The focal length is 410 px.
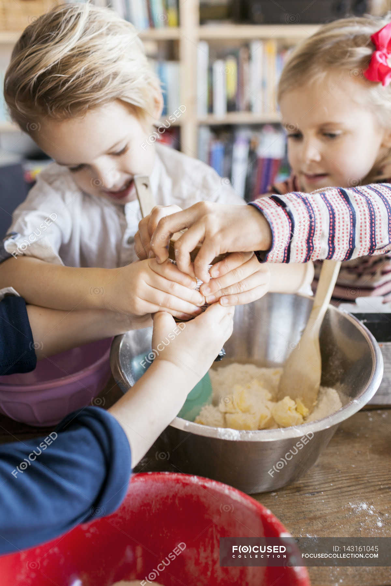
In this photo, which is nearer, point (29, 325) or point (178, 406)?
point (178, 406)

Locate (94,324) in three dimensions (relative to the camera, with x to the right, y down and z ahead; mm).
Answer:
(-168, 52, 676)

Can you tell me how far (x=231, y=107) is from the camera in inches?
81.7

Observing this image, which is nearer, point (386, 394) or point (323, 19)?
point (386, 394)

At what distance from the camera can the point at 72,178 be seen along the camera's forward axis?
890 millimetres

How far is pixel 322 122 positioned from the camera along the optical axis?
76 centimetres

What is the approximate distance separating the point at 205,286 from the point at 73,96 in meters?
0.38

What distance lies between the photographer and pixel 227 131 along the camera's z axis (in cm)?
224

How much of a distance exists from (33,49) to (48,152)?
0.52 ft

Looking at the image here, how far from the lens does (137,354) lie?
649mm

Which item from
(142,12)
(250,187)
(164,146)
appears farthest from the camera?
(250,187)

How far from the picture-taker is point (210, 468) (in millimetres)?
475

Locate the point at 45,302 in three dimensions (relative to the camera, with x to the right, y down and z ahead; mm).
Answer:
(-263, 17, 709)

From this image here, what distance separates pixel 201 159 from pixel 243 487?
1906mm

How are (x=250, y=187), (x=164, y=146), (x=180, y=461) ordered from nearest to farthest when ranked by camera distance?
1. (x=180, y=461)
2. (x=164, y=146)
3. (x=250, y=187)

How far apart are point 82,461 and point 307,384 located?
400 millimetres

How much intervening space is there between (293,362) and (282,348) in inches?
3.7

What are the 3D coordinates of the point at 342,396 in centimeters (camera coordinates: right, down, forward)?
(22, 16, 61)

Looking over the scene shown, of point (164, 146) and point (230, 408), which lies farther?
point (164, 146)

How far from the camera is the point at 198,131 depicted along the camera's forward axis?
2105 mm

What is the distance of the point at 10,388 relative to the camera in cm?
57

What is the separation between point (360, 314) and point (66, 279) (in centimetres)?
50

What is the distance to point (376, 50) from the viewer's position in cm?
72
